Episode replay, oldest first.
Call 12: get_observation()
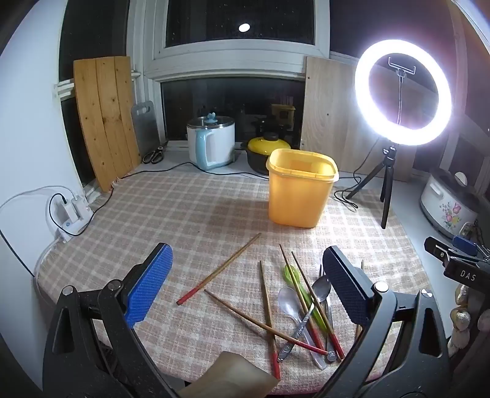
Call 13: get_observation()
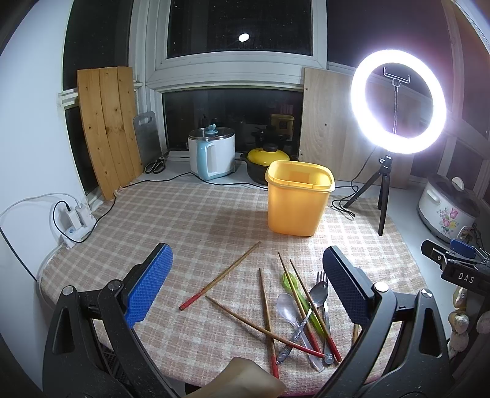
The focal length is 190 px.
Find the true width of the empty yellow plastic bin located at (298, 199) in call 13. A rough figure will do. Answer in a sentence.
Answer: A grasp on the empty yellow plastic bin located at (298, 199) in call 13 requires a jaw opening of about 12 cm.
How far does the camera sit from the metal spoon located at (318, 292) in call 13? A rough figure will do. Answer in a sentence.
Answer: Along the camera's viewing axis, the metal spoon located at (318, 292) in call 13 is 28 cm out.
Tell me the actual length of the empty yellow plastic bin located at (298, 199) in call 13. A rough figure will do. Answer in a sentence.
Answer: Taking its longest dimension, the empty yellow plastic bin located at (298, 199) in call 13 measures about 17 cm.
